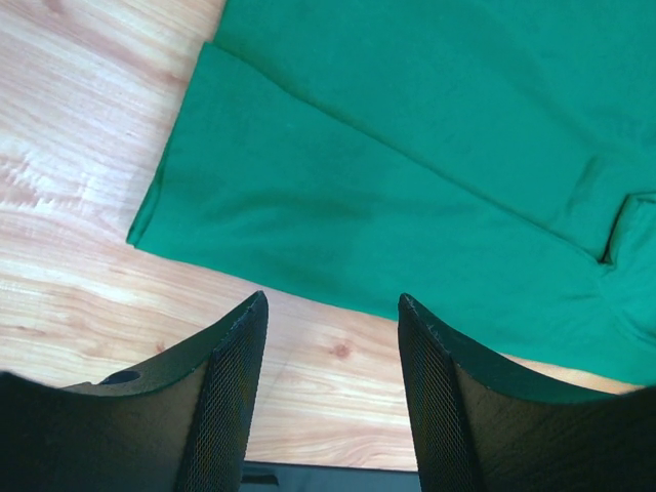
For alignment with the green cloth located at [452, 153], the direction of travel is right.
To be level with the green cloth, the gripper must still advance 153mm.
